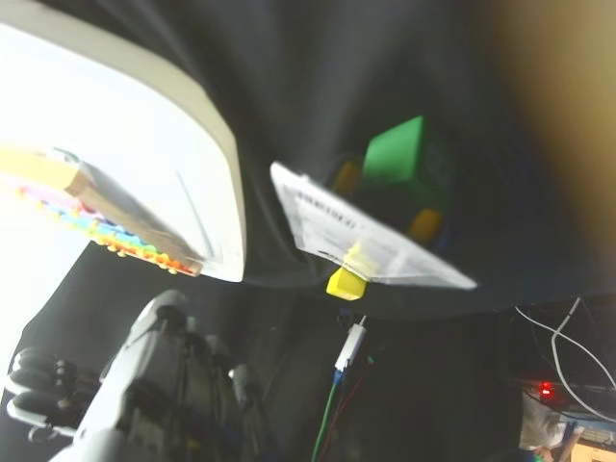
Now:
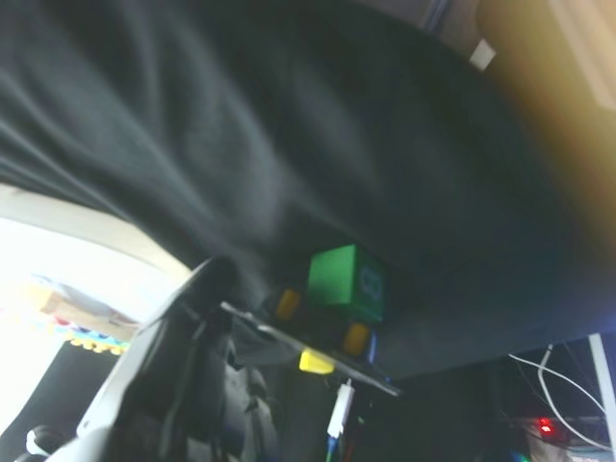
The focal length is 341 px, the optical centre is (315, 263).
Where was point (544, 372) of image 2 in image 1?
[558, 337]
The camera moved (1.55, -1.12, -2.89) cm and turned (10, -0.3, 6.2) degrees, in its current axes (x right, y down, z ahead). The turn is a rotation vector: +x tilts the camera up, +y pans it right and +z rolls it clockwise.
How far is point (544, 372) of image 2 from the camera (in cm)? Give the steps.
Same point in image 1: (558, 337)
Lens distortion: too large to triangulate
Depth by eye ≈ 33.3 cm
